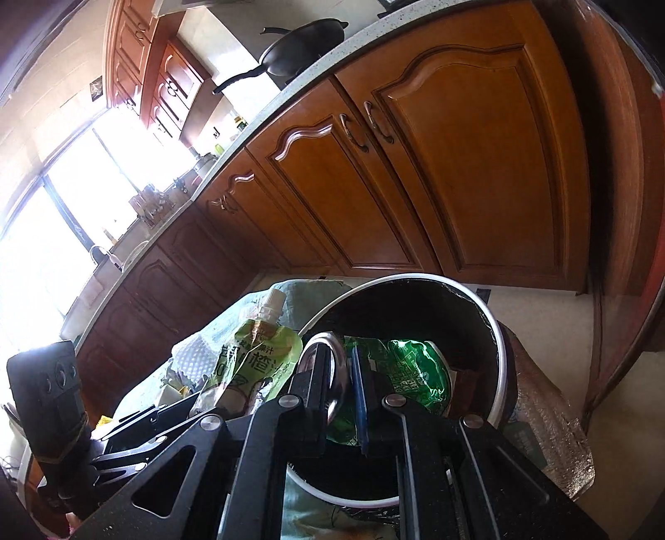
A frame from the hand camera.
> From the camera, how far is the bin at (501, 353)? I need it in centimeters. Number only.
13.3
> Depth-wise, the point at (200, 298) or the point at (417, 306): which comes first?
point at (417, 306)
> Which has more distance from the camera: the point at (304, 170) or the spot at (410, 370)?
point at (304, 170)
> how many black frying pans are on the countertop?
just one
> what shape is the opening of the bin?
it's round.
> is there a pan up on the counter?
yes, a black one
